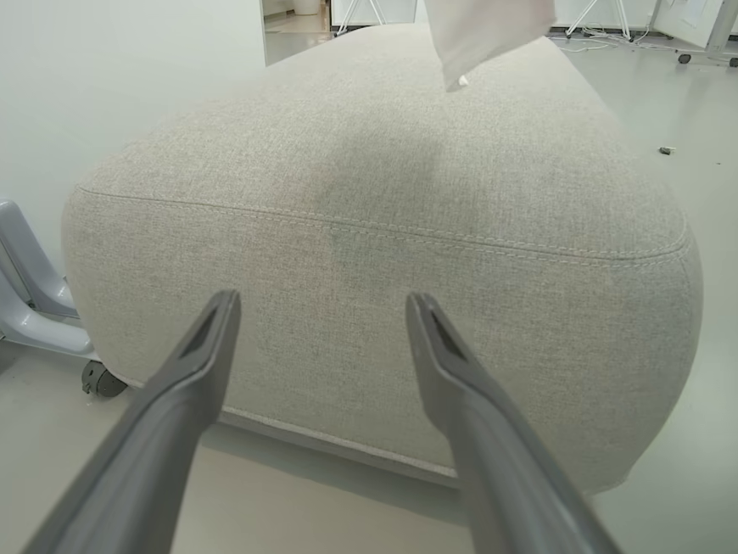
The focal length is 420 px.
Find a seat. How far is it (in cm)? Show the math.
Position in the image: (379, 203)
Endpoints: (64, 212), (701, 284)
Span in the image = √((701 - 64)² + (284 - 212)²) = 641 px
Physical span ≈ 48.7 cm
Depth = focal length × physical span / span in the image = 420 × 48.7 / 641 = 31.9 cm
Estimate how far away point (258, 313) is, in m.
0.321
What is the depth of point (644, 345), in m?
0.252
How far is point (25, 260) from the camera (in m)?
0.584
